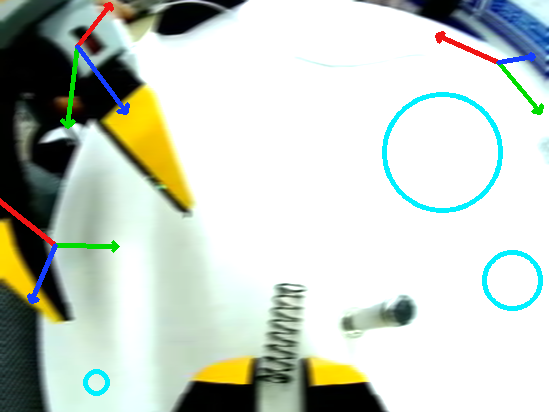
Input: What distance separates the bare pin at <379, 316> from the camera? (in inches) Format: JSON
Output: {"value_in": 3.0}
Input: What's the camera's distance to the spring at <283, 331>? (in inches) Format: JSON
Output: {"value_in": 4.7}
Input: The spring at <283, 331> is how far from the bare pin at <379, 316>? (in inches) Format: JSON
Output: {"value_in": 2.4}
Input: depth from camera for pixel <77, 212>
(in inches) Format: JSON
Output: {"value_in": 6.3}
